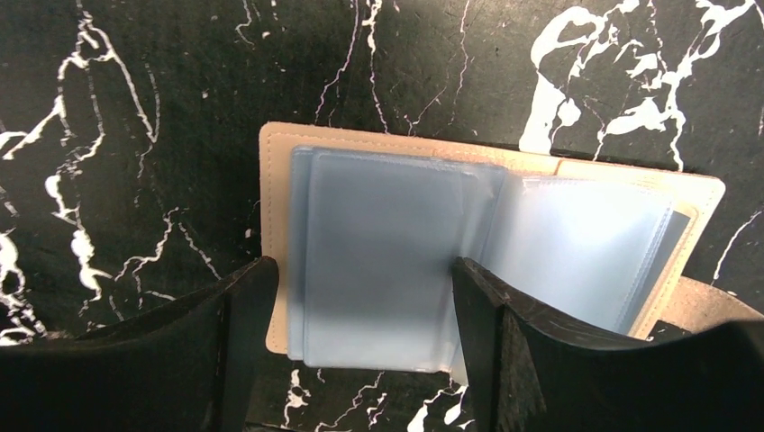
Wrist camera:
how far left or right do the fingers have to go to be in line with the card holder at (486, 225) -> 0.047 m to the right.
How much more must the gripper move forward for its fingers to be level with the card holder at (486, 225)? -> About 0.008 m.
